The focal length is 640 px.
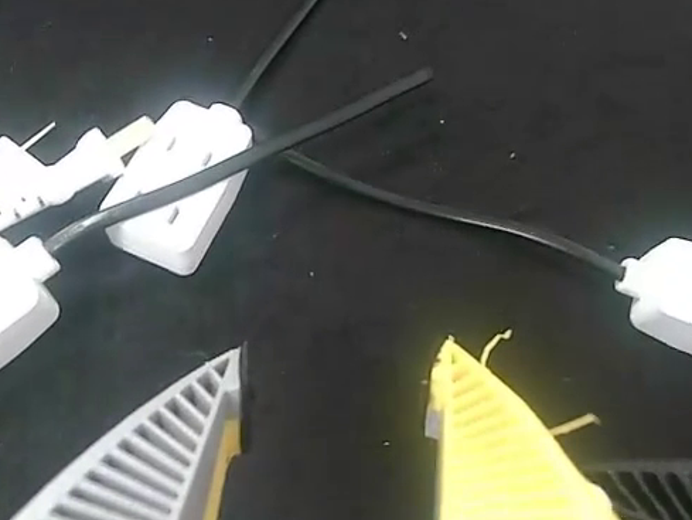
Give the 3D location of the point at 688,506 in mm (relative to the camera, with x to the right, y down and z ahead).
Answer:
(64, 46, 124)

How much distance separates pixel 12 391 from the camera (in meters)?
0.179

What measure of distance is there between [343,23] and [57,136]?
0.117 metres

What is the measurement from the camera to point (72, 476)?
0.285 ft

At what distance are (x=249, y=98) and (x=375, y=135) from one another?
1.89 inches

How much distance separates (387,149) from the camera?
23.4cm

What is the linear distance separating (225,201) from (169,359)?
51 mm

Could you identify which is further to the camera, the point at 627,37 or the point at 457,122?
the point at 627,37

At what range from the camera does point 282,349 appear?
0.196m

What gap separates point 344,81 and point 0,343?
0.492 ft

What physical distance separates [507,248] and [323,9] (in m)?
0.121

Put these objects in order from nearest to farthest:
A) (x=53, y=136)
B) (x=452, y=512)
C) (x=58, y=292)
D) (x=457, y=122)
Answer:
(x=452, y=512), (x=58, y=292), (x=53, y=136), (x=457, y=122)

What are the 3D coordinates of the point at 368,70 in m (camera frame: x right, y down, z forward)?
(0.009, -0.072, 0.249)

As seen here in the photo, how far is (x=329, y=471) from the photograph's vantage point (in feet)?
0.602

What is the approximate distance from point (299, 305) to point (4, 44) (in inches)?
5.73

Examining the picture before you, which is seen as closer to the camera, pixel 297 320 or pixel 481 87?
pixel 297 320

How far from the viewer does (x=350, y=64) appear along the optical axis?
9.79 inches

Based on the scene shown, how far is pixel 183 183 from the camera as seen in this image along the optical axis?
0.188m

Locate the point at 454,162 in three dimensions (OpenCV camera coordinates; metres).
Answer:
(0.039, -0.035, 0.236)

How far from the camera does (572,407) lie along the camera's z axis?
20.3cm

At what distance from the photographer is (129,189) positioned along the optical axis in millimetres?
187

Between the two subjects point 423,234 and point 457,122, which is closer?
point 423,234

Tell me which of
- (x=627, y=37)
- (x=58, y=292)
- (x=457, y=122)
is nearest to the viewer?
(x=58, y=292)
